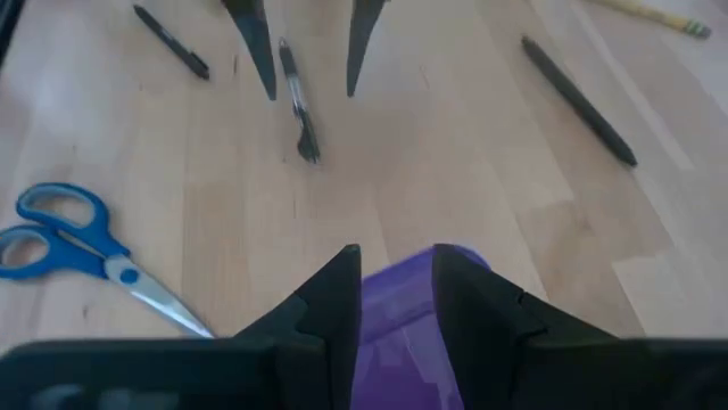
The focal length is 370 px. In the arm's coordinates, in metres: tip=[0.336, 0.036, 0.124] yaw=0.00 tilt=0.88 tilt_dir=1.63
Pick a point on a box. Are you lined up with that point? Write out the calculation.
Box: pixel (397, 330)
Going straight down, the gripper lands at: (400, 345)
Error right in the picture ≈ -0.001 m
Error up in the picture ≈ 0.008 m
Picture right, in the arm's axes = (cos(yaw), sin(yaw)) = (cos(0.00), sin(0.00)) = (1.000, 0.000)
Picture up, in the arm's axes = (-sin(yaw), cos(yaw)) = (0.000, 1.000)
Move = error right × picture right + error up × picture up = -0.001 × (1.000, 0.000) + 0.008 × (0.000, 1.000) = (-0.001, 0.008) m
Goal = tip + move = (0.336, 0.036) + (-0.001, 0.008) = (0.335, 0.044) m
Distance to move = √((-0.001)² + 0.008²) = 0.008 m
Lined up (within 0.02 m)? 0.008 < 0.02, so yes
